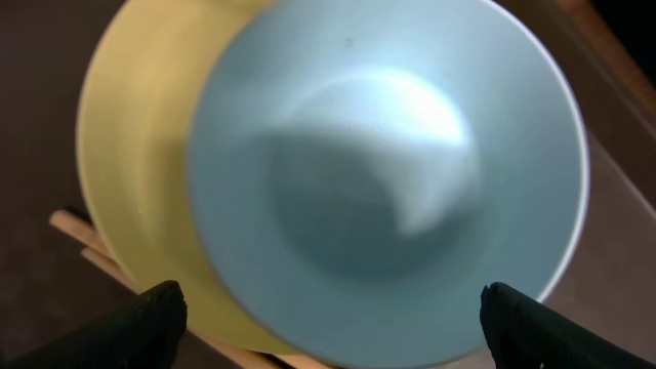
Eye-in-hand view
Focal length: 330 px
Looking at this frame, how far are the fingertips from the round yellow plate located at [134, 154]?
11.3cm

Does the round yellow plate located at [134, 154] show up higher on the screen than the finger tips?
yes

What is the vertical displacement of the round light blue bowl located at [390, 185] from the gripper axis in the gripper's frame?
up: 0.8cm

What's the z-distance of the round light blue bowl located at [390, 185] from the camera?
14.6cm

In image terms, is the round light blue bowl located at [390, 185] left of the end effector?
no

